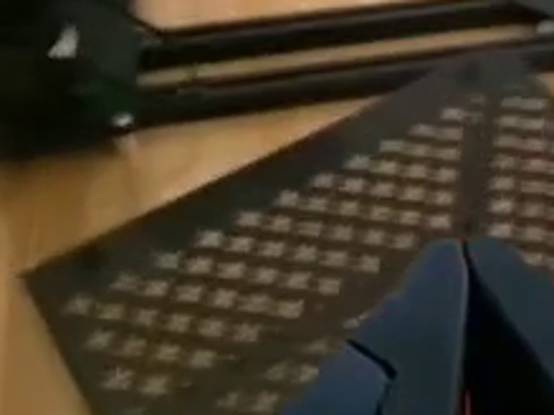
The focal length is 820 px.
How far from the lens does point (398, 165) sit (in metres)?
0.31

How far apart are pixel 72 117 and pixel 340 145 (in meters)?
0.24

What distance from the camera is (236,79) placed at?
53.6 centimetres

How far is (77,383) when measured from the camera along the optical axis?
10.51 inches

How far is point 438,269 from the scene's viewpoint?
0.09 metres

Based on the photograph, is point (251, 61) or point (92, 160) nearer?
point (92, 160)

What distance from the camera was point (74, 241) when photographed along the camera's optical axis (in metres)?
0.48

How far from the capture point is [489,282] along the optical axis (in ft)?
0.29

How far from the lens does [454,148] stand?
317mm

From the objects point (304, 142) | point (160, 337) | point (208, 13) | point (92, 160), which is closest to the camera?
point (160, 337)

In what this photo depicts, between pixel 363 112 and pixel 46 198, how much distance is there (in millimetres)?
238

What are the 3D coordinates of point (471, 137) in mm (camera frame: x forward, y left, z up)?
(320, -78, 28)

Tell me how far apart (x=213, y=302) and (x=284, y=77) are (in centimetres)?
28.0

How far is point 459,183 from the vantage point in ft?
1.00

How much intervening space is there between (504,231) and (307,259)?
71 mm

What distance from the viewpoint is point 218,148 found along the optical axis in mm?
515

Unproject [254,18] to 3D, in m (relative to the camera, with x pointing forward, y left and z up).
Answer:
(0.567, 0.014, 0.131)

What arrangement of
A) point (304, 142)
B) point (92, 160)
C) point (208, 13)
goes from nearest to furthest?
point (304, 142)
point (92, 160)
point (208, 13)

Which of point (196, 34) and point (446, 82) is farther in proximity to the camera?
point (196, 34)

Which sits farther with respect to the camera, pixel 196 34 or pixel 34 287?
pixel 196 34

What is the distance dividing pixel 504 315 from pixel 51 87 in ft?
1.48

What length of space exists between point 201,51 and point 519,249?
322 mm

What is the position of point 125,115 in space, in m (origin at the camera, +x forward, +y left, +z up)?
(0.502, 0.088, 0.056)
